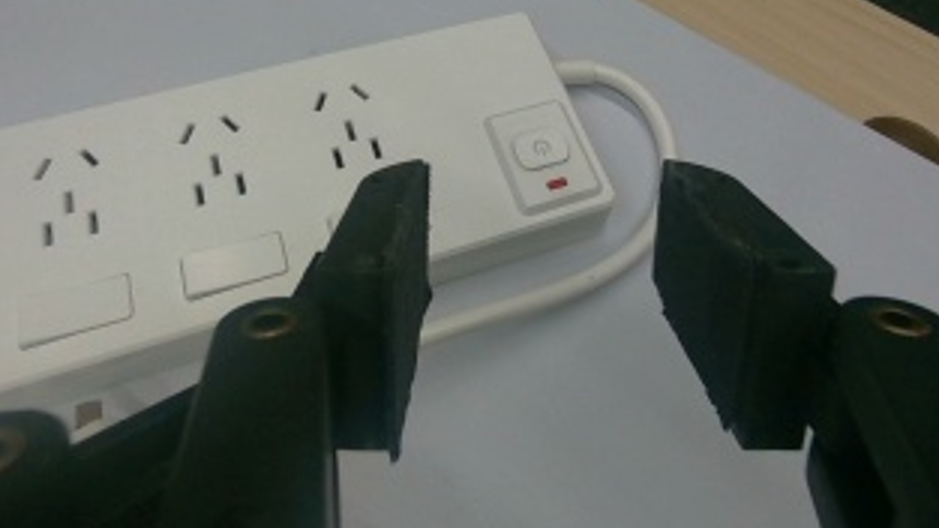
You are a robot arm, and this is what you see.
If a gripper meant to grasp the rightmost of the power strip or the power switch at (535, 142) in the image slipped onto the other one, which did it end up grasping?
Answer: the power strip
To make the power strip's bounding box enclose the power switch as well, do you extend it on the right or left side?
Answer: right
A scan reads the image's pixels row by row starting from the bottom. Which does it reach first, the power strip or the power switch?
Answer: the power strip
